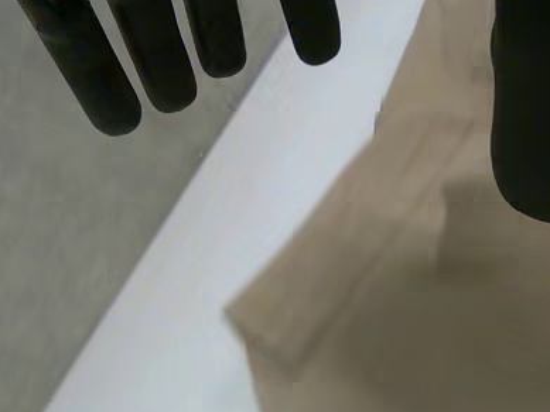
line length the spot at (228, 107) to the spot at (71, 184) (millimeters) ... 195
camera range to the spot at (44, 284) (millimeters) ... 550
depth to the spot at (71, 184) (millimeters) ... 561
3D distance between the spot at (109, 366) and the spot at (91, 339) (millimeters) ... 85
